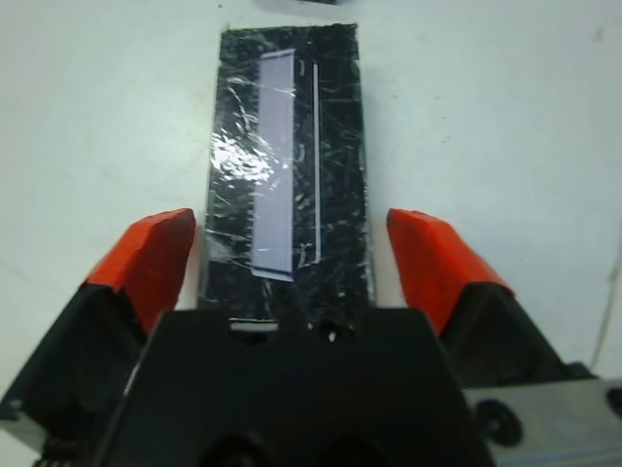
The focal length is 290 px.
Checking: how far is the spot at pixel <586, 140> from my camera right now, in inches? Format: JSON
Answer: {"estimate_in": 5.3}
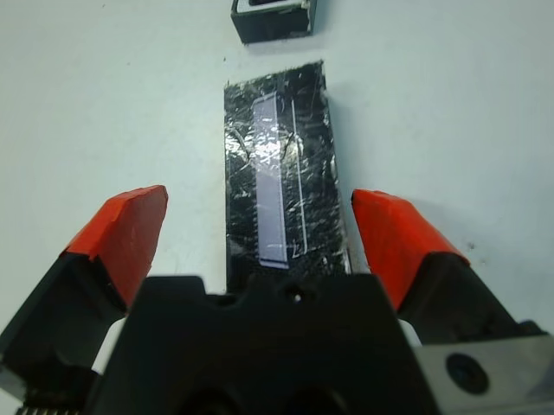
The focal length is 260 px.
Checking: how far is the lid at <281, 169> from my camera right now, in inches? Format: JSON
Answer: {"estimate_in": 5.1}
